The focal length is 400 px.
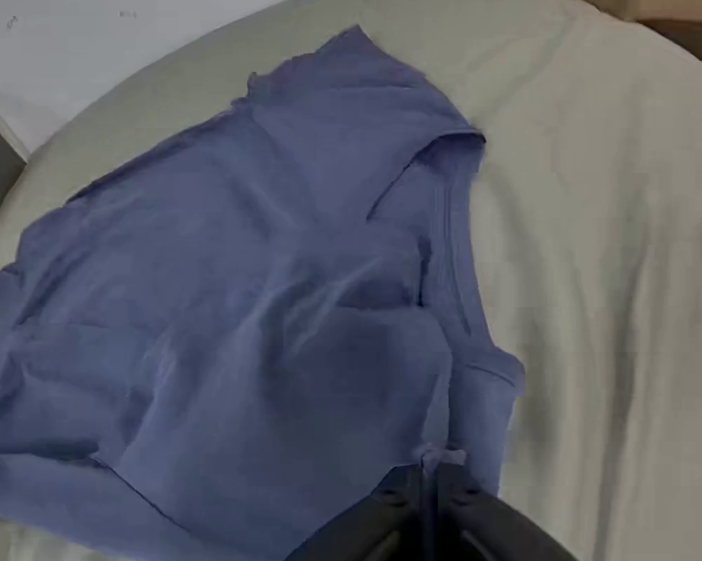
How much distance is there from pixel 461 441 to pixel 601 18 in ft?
1.821

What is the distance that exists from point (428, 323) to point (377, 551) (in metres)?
0.132

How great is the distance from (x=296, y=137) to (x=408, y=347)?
0.803ft

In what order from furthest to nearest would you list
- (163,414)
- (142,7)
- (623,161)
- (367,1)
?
(142,7)
(367,1)
(623,161)
(163,414)

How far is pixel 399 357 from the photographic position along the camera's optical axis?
0.181 m

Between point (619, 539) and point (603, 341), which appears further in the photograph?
point (603, 341)

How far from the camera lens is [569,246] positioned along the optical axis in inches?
8.25

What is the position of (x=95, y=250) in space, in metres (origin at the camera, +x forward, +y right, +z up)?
(0.372, -0.272, 0.035)

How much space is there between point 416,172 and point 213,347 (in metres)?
0.178

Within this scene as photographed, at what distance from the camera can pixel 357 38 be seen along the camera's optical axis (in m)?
0.472

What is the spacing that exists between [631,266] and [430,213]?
0.420 feet

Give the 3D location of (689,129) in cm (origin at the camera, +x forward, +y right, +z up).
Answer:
(23.2, 27.1, 13.4)

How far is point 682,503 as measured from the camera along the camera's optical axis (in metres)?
0.114

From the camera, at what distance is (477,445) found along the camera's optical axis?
143 millimetres

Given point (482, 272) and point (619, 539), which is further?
point (482, 272)

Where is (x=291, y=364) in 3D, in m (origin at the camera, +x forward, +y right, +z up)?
(0.199, -0.031, -0.042)

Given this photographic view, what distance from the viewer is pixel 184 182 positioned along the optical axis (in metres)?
0.382

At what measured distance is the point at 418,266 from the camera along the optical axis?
0.727 feet

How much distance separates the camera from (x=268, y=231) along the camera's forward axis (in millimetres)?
287

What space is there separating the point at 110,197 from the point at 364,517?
484 millimetres

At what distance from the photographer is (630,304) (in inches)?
6.93

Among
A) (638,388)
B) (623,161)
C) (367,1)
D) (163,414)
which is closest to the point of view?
(638,388)

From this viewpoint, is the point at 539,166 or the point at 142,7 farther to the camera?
the point at 142,7
